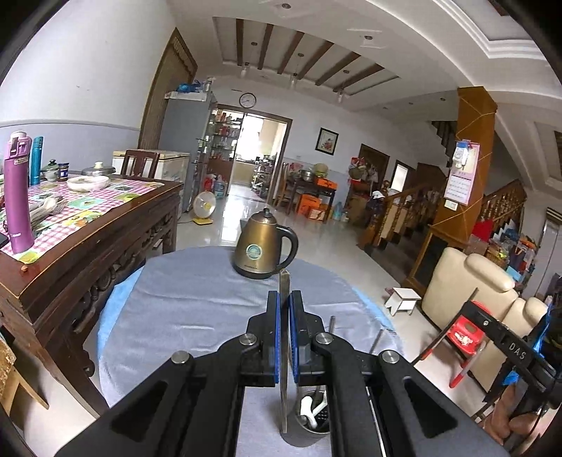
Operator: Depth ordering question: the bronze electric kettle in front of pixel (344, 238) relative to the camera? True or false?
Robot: True.
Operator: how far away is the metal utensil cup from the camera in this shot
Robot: About 264 mm.
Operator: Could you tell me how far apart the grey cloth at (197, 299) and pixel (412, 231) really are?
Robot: About 3784 mm.
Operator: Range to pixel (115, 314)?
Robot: About 378 mm.
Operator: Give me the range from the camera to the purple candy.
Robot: I can't answer that: there isn't a purple candy in the photo.
